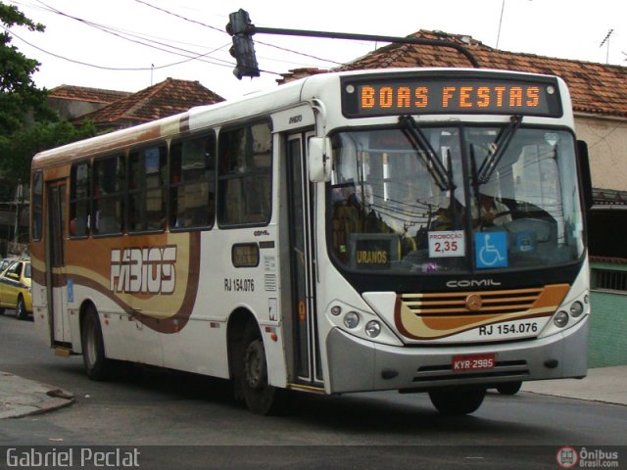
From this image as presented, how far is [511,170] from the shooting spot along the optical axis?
10.4m

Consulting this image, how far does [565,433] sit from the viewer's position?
35.4 feet

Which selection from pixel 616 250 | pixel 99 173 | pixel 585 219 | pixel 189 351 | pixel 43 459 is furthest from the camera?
pixel 616 250

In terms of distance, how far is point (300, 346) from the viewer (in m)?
10.8

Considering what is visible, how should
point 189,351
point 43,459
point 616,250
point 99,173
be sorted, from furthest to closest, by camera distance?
point 616,250, point 99,173, point 189,351, point 43,459

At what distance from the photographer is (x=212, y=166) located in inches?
491

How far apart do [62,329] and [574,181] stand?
30.2 ft

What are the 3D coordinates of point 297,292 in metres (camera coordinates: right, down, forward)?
(-0.15, 0.53, 10.84)

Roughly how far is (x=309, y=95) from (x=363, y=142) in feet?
2.49

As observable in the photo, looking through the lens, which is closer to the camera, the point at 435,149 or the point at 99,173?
the point at 435,149

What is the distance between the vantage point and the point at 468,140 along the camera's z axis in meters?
10.3

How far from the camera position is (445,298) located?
998 cm

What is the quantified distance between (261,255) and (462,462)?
345 cm

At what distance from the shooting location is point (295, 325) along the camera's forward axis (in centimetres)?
1086

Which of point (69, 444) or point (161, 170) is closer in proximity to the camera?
point (69, 444)

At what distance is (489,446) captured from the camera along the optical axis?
31.8ft

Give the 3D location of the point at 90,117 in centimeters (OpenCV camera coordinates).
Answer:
(-1039, -550, 5469)

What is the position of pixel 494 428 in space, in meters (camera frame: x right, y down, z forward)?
(1.71, 1.84, 11.12)

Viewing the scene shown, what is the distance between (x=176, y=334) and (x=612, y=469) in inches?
246

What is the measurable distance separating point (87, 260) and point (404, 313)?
735 centimetres

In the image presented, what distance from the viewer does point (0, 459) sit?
877cm

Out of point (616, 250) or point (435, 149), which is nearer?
point (435, 149)

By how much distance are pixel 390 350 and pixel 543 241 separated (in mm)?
1743
